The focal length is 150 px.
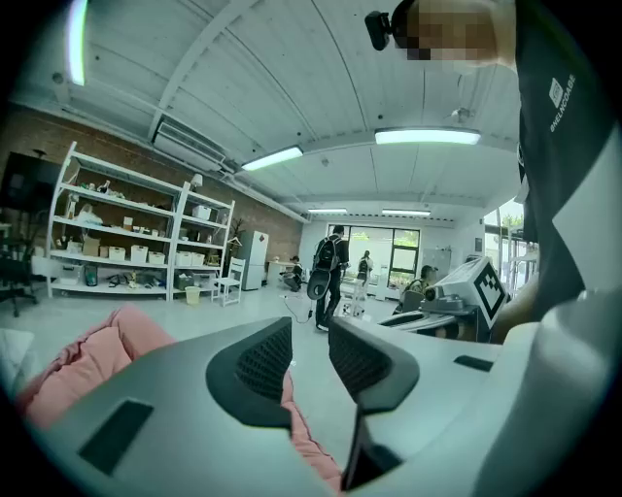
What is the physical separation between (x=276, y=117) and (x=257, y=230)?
11.046 feet

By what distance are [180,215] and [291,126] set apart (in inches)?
92.69

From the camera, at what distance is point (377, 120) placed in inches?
59.39

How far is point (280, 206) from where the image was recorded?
4767 mm

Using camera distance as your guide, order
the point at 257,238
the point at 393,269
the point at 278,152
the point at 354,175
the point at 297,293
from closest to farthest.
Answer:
the point at 278,152 → the point at 354,175 → the point at 257,238 → the point at 297,293 → the point at 393,269

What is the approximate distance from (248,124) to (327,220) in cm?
447.9

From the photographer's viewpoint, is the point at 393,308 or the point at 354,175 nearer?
the point at 354,175

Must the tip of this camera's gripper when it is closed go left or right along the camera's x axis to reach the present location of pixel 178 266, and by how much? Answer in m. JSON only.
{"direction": "left", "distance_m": 2.282}

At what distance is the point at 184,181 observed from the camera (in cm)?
245.5

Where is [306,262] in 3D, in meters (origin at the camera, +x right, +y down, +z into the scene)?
(-0.082, 0.699, 6.047)

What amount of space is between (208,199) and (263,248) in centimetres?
197.9

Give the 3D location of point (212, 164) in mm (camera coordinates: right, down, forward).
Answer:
(-2007, -1702, 2524)

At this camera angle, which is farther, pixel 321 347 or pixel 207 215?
pixel 207 215

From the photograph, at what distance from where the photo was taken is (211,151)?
2.283 meters

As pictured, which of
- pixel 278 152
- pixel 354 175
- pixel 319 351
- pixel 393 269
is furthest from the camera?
pixel 393 269

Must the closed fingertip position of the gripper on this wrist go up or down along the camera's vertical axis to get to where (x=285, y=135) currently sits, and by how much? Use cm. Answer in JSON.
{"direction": "up", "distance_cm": 188.1}

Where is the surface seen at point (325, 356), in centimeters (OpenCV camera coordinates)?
(21.9, 147.8, 167.6)

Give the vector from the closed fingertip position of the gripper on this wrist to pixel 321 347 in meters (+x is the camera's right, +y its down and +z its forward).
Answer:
(0.174, 1.425, 1.757)

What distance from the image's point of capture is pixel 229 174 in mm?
3049

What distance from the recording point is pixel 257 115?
5.494 ft

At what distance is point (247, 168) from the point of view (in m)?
2.532

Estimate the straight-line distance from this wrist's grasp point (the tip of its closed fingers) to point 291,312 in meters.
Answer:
3.168

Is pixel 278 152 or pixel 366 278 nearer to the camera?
pixel 278 152

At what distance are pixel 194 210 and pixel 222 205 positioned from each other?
56.7 centimetres

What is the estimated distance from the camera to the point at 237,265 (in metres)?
2.919

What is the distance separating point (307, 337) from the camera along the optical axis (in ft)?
6.889

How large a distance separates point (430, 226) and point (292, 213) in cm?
506.0
